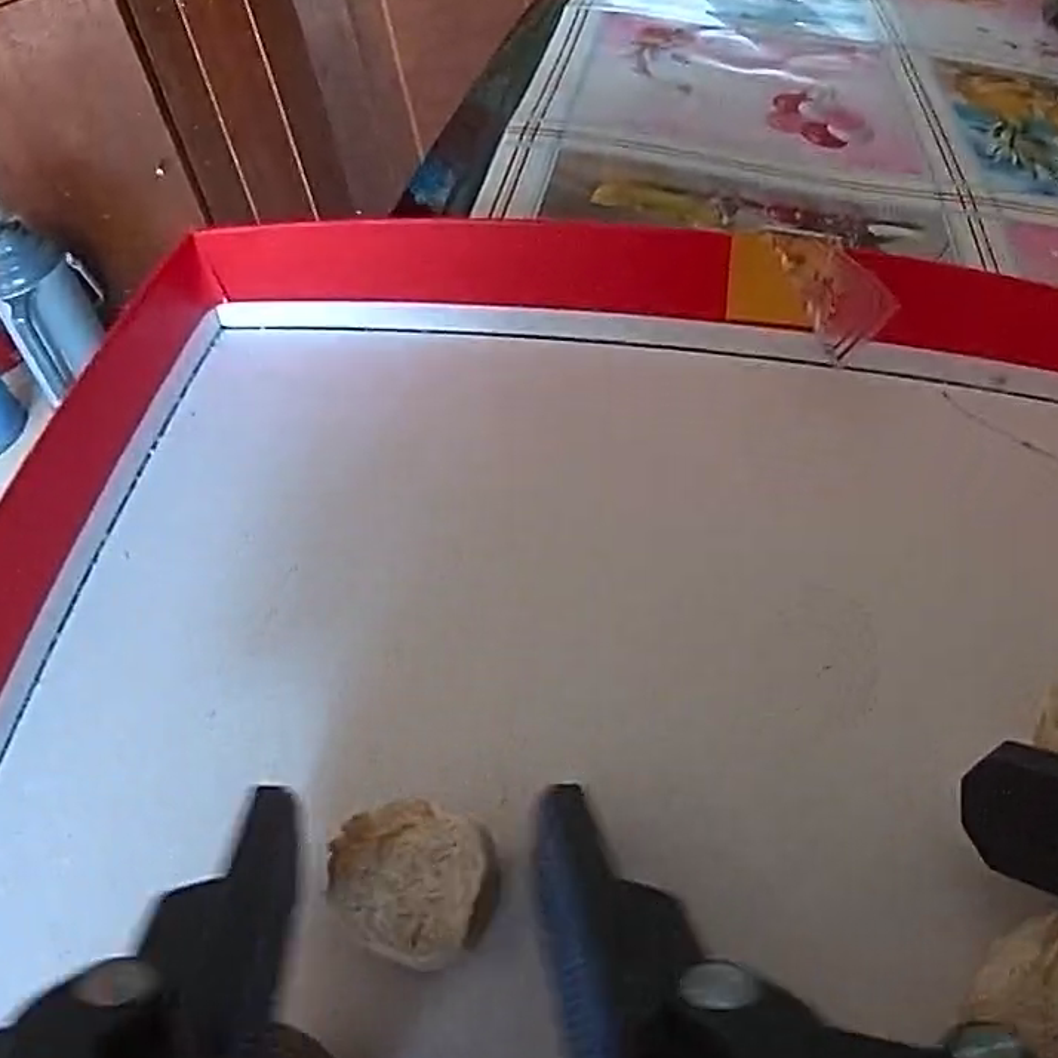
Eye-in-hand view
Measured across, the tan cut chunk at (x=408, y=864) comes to 0.9 in.
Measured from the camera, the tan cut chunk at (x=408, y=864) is 4.5 in away.
